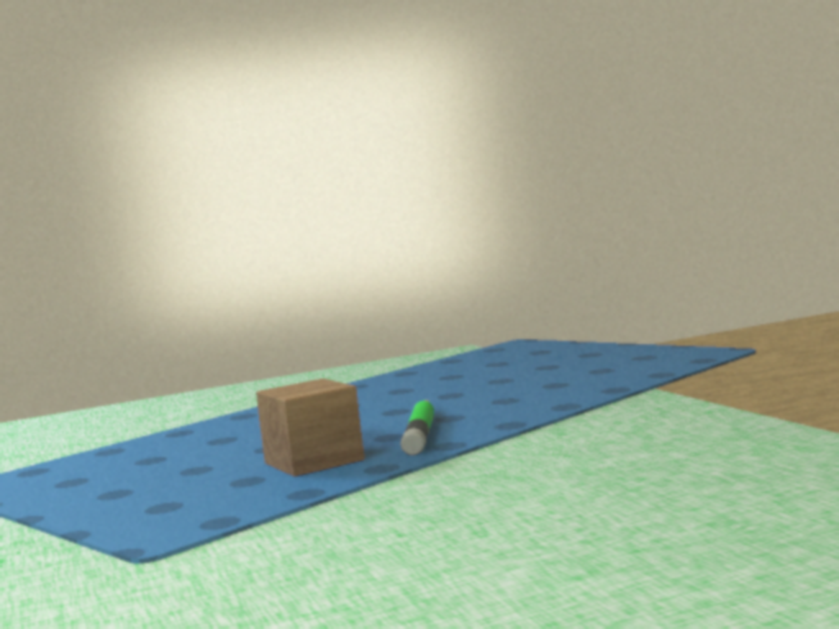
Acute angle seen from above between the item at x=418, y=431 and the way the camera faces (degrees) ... 5
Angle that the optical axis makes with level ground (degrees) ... 7
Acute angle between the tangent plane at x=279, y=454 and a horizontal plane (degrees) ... 90
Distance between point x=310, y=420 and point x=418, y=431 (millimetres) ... 65
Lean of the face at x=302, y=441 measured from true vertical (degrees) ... 0
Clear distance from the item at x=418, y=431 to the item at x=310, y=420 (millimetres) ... 22
